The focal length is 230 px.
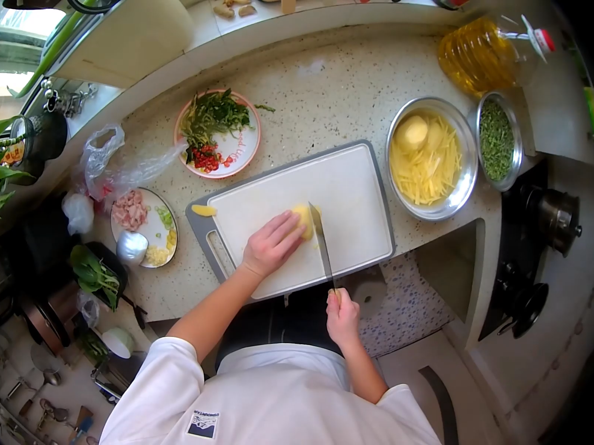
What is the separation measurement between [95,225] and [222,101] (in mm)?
502

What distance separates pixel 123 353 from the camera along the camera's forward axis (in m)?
0.548

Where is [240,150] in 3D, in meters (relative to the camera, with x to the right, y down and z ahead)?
(-0.114, -0.148, 0.444)

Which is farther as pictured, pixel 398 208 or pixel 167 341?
pixel 398 208

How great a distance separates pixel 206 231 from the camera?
48.6cm

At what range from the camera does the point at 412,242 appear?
1.768 feet

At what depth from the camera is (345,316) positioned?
0.424m

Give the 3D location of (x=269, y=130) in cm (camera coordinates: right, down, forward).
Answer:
(-5.3, -18.9, 44.2)

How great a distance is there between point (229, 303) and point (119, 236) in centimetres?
36.6

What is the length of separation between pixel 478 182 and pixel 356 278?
1.100 m

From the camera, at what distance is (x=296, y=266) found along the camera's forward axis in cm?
52.2

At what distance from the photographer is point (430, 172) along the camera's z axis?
1.407ft

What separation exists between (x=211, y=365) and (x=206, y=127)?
0.671 metres

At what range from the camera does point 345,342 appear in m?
0.412

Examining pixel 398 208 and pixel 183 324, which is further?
pixel 398 208

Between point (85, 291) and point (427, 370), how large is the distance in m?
2.234

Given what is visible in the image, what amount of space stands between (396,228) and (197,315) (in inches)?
18.51

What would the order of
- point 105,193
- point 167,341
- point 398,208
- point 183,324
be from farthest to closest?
1. point 398,208
2. point 105,193
3. point 183,324
4. point 167,341

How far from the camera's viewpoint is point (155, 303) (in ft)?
1.844

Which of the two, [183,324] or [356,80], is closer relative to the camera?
[183,324]

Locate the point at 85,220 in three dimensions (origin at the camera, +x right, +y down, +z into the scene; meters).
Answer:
(-0.512, -0.001, 0.383)

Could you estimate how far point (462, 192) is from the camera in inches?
16.33

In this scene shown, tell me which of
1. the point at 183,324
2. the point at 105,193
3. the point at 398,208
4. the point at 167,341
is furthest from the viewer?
the point at 398,208
